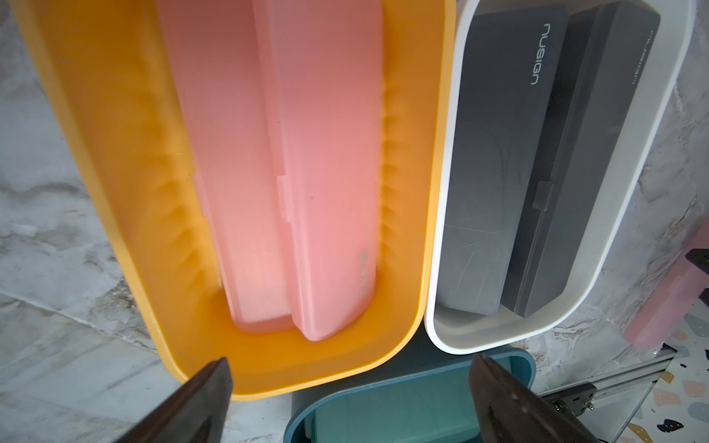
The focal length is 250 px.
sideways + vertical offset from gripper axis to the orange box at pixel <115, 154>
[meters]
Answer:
You'd move 0.111 m left and 0.065 m up.
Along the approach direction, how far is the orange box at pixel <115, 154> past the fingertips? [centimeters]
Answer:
Approximately 5.7 cm.
